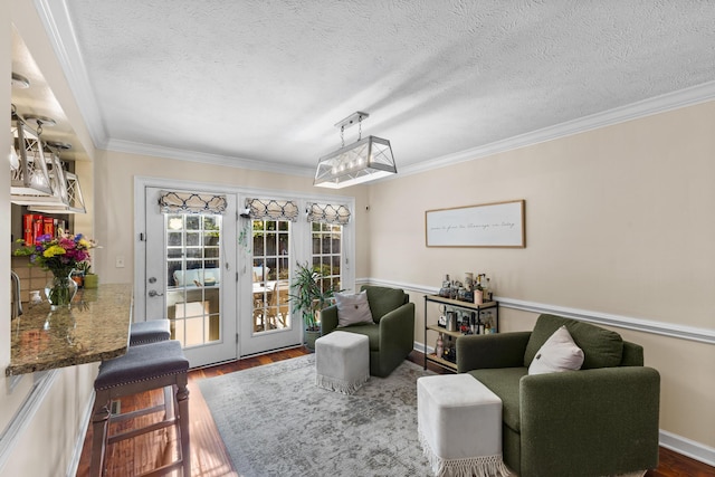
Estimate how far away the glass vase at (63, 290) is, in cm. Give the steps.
Opposite edges: (45, 289), (77, 289)
Real size ≈ 17.8 cm
Apparent size = 77 - 45 = 32 px
Focal length ≈ 340 px
Depth = focal length × real size / apparent size = 340 × 17.8 / 32 = 189.1 cm
